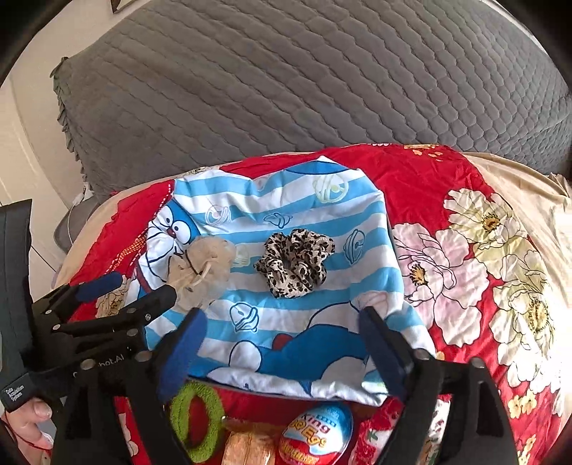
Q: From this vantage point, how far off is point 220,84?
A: It's 36.5 centimeters away.
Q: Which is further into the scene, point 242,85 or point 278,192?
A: Point 242,85.
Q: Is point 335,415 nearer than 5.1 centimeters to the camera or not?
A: no
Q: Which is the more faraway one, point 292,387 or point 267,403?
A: The farther one is point 267,403.
